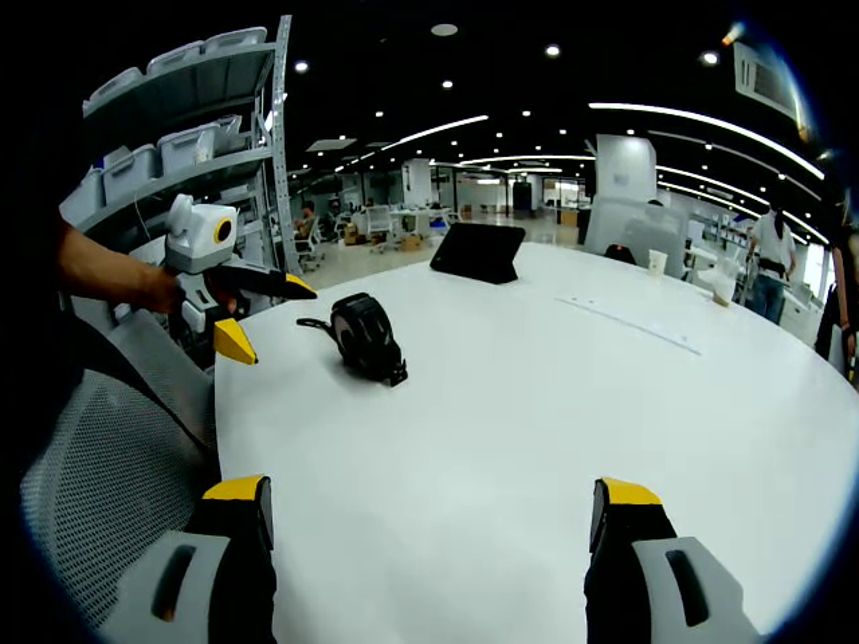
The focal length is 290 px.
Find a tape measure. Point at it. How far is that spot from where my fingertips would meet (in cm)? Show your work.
Where the fingertips would meet: at (441, 471), depth ≈ 12.5 cm
Tape measure: at (369, 337), depth ≈ 29.3 cm
Ahead = object depth − fingertip depth = 29.3 − 12.5 = 16.8 cm
Right of the fingertips ≈ -7.0 cm
Down from the fingertips ≈ -6.6 cm
Straight-line distance = √(ahead² + right² + down²) = √(16.8² + (-7.0)² + (-6.6)²) = 19.4 cm
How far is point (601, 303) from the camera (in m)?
0.482
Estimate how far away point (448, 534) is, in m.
0.155
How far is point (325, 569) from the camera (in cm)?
12.8
